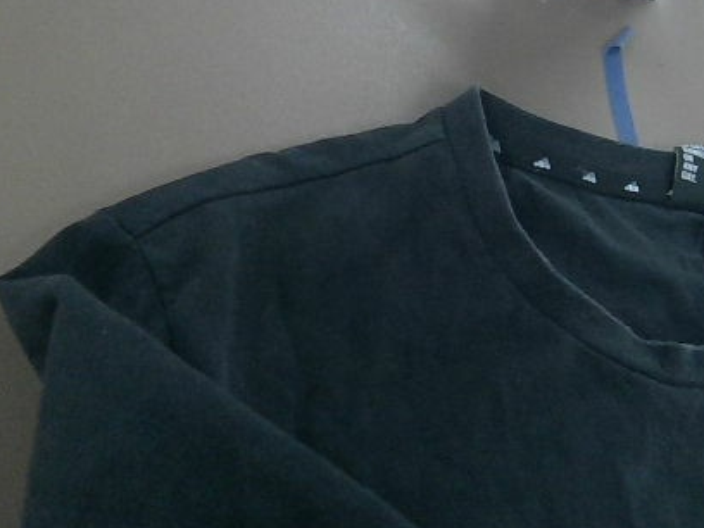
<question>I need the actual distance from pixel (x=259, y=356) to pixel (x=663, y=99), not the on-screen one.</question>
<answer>Around 0.215 m</answer>
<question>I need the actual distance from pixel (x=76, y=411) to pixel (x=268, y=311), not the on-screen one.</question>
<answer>Around 0.064 m</answer>
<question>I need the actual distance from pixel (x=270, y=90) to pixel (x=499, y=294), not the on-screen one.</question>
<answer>Around 0.111 m</answer>
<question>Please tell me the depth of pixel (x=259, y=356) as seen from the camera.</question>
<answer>Around 0.252 m</answer>
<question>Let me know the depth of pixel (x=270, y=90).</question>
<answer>Around 0.294 m</answer>
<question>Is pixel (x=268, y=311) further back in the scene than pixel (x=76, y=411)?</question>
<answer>Yes</answer>
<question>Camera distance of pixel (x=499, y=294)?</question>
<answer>Around 0.280 m</answer>
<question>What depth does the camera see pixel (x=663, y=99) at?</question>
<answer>Around 0.344 m</answer>
